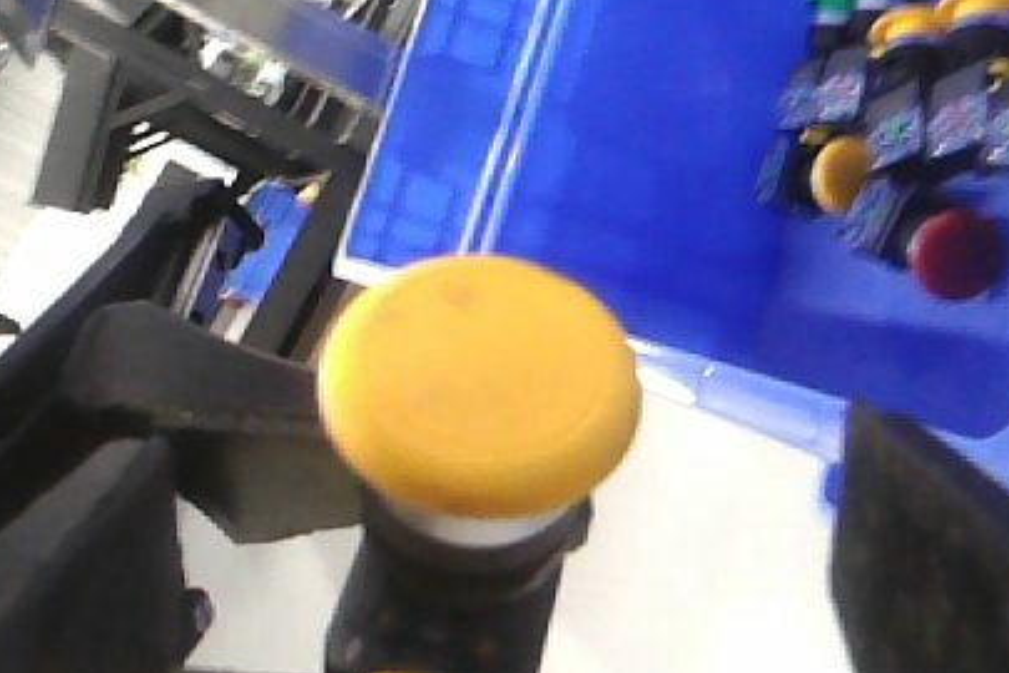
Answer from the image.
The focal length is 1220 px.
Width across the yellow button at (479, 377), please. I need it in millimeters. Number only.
37

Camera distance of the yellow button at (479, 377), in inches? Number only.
6

